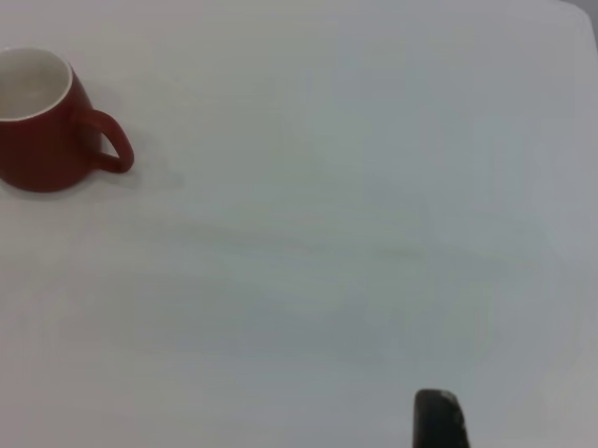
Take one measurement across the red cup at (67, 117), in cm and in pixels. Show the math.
Real size: about 10.2 cm
Endpoints: (67, 62), (67, 187)
Size in the image = 187 - 62 = 125 px
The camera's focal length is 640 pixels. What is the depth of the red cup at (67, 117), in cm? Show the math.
Distance from the camera = focal length * real size / size in the image = 640 * 10.2 / 125 = 52.2 cm
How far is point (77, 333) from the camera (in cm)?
49.0
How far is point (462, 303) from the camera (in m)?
0.529
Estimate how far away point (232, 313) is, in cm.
50.8
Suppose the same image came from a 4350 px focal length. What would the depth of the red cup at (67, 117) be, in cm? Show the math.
Distance from the camera = focal length * real size / size in the image = 4350 * 10.2 / 125 = 355.0 cm
